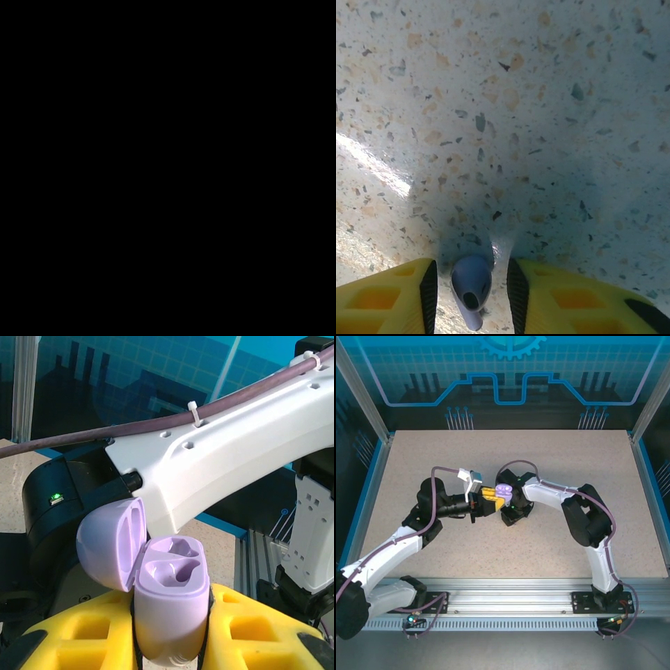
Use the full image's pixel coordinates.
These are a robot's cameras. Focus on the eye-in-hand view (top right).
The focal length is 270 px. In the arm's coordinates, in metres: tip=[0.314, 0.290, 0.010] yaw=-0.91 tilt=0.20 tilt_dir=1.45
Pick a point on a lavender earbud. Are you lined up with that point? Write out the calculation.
Lavender earbud: at (472, 281)
Spot straight below the gripper: (473, 271)
Gap right in the picture ≈ 0.001 m
Gap up in the picture ≈ 0.005 m, after correcting for the viewing angle (in raw pixels, the point is below the landing spot)
Picture right, in the arm's axes = (cos(yaw), sin(yaw)) = (cos(-0.91), sin(-0.91)) = (0.614, -0.790)
Picture up, in the arm's axes = (-sin(yaw), cos(yaw)) = (0.790, 0.614)
Move = gap right · picture right + gap up · picture up = 0.001 · (0.614, -0.790) + 0.005 · (0.790, 0.614) = (0.005, 0.002) m
New position = tip + move = (0.314, 0.290) + (0.005, 0.002) = (0.319, 0.292) m
Distance to move = √(0.005² + 0.002²) = 0.005 m
Lined up (within 0.02 m)? 0.005 < 0.02, so yes
